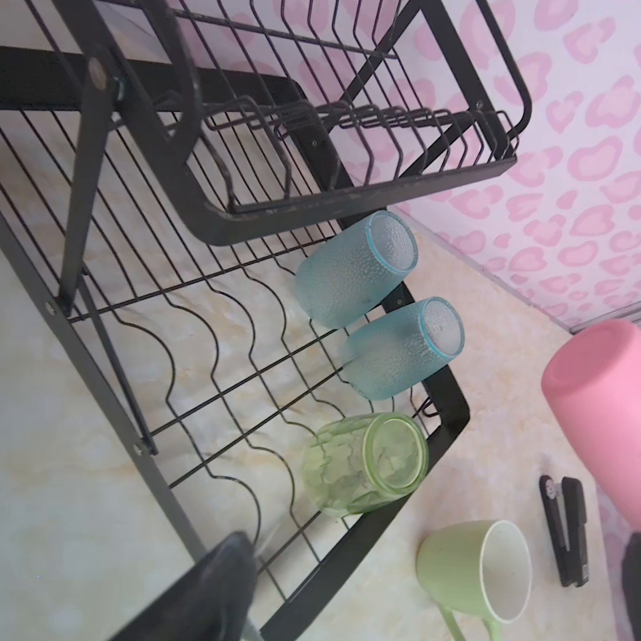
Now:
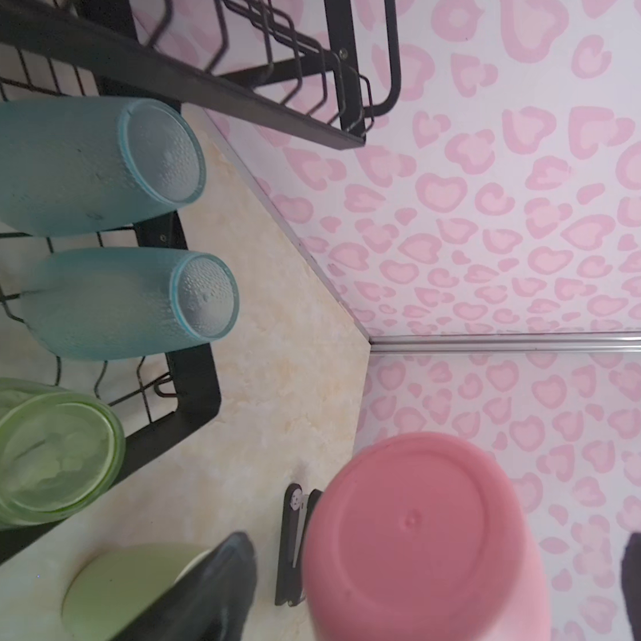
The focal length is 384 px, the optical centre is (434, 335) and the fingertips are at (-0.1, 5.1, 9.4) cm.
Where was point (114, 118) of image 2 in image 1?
[363, 234]
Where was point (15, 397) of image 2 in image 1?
[365, 422]
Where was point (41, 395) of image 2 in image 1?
[378, 417]
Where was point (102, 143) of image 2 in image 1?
[361, 252]
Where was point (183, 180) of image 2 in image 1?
[406, 254]
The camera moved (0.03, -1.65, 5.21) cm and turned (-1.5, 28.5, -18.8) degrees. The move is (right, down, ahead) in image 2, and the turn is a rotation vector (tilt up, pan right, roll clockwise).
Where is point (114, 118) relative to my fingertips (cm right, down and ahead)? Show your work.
Same point in image 1: (363, 234)
Lens distortion: small
Without the rotation = (363, 234) rotated by (1.5, -28.5, 18.8) degrees = (180, 140)
Disparity in x = 180 - 114 = 66 px
Pixels from centre = 180 - 434 = -254 px
Depth = (focal length · move right - pixels from centre · move ahead) / disparity = (384 · 0.03 - (-254) · 5.21) / 66 = (11.52 - (-1323.34)) / 66 = 1334.86 / 66 = 20.2 cm
Right of the camera ≈ -16.8 cm
Down from the camera ≈ -10.7 cm
From the fingertips = (right, down, depth) - fingertips = (-16.8, -10.7, 20.2) - (-0.1, 5.1, 9.4) = (-16.7, -15.8, 10.8) cm
Would the fingertips close on that exact spot? no
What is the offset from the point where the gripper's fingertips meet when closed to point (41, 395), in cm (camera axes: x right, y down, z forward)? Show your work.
Same point in image 1: (378, 417)
Lens distortion: small
Without the rotation = (378, 417) rotated by (1.5, -28.5, 18.8) degrees = (121, 361)
Disparity in x = 121 - 41 = 80 px
Pixels from centre = 121 - 434 = -313 px
Depth = (focal length · move right - pixels from centre · move ahead) / disparity = (384 · 0.03 - (-313) · 5.21) / 80 = (11.52 - (-1630.73)) / 80 = 1642.25 / 80 = 20.5 cm
Right of the camera ≈ -21.0 cm
Down from the camera ≈ 3.0 cm
From the fingertips = (right, down, depth) - fingertips = (-21.0, 3.0, 20.5) - (-0.1, 5.1, 9.4) = (-20.9, -2.1, 11.1) cm
Would the fingertips close on that exact spot? no
